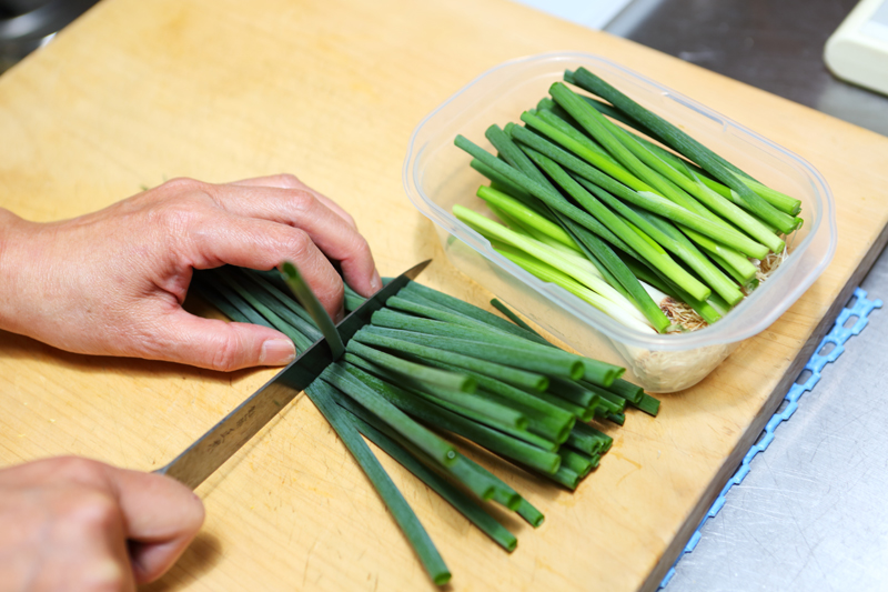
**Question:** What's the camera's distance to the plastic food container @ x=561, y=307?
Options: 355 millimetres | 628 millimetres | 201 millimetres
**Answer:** 355 millimetres

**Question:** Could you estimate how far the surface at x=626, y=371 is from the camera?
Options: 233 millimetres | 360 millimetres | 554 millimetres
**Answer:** 360 millimetres

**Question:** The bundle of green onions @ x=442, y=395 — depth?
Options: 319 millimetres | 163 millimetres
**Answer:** 319 millimetres

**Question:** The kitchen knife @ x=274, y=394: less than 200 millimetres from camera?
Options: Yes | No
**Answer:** No

